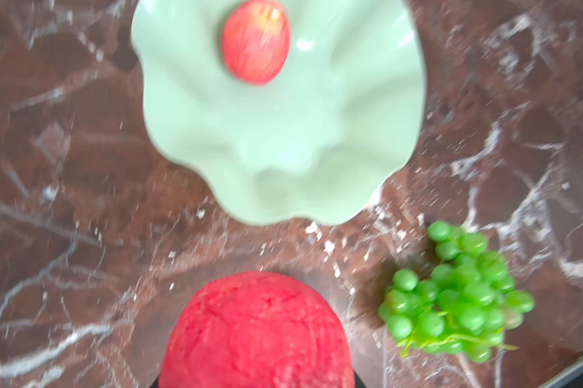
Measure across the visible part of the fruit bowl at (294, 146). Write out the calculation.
Physical size ≈ 21.4 cm
Edge pixels: (143, 107), (423, 107)
Size in the image = 423 - 143 = 280 px
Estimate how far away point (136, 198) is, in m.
0.226
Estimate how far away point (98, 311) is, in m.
0.214
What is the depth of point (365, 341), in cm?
25.3
